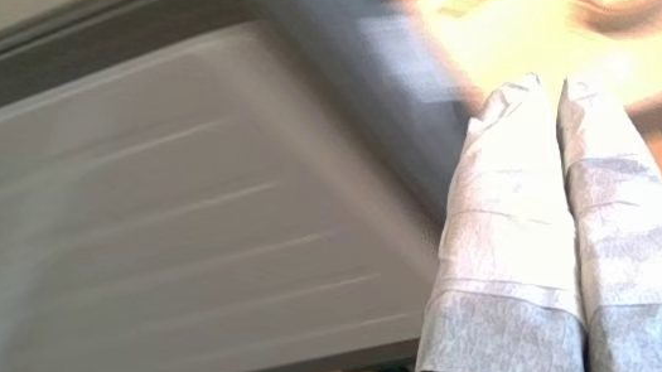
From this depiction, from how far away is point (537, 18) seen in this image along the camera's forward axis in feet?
2.364

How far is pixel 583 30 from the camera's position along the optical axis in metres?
0.682

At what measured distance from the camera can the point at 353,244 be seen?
533 millimetres

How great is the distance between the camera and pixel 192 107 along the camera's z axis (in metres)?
0.460
